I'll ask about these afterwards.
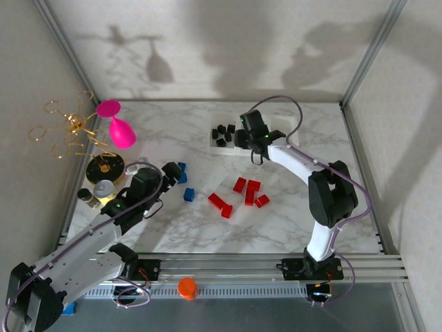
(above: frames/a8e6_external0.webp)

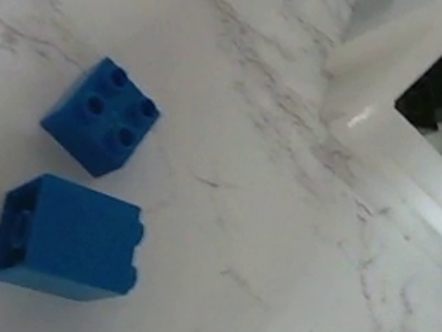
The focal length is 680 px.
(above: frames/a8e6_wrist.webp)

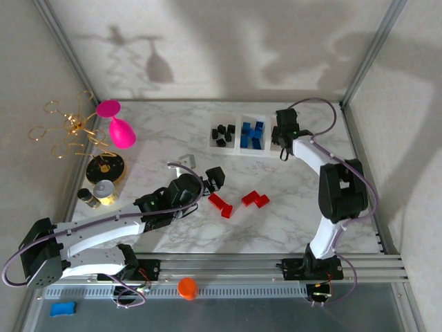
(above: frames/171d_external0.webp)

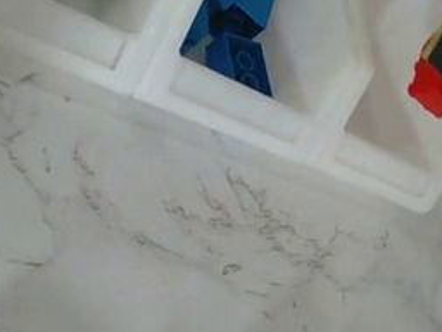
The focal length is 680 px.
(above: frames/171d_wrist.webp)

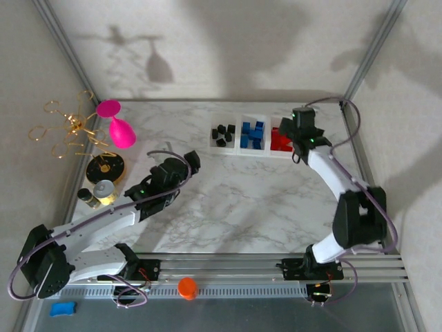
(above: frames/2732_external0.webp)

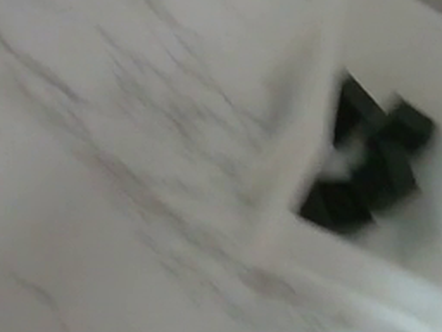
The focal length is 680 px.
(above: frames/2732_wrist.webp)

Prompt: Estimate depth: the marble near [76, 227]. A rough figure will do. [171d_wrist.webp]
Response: About 13 inches

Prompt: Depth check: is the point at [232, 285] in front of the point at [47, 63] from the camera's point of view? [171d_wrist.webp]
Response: No

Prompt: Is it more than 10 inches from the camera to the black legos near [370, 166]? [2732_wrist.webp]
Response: Yes

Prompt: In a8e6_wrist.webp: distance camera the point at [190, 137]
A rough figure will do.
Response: About 12 inches

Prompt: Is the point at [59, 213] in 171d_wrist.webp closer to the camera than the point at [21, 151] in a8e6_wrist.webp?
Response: No

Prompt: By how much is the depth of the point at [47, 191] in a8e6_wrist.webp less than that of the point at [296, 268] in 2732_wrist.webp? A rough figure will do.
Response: 4 inches

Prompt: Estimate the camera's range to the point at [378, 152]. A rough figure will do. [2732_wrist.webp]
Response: About 15 inches

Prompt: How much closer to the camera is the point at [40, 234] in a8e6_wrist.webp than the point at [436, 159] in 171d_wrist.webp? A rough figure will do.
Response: 10 inches

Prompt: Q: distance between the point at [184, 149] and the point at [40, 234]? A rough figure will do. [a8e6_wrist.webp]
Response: About 4 inches

